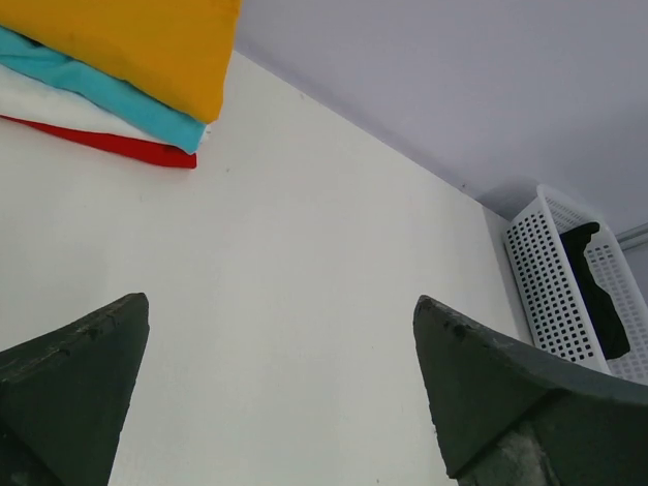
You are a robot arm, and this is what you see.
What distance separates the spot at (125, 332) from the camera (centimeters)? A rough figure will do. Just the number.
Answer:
12
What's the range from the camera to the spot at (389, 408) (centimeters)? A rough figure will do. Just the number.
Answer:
49
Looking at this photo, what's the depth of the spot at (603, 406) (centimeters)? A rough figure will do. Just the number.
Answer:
6
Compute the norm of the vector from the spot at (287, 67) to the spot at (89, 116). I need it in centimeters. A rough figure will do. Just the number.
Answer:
33
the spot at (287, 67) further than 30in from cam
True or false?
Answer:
False
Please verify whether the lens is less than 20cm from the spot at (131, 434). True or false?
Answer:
False
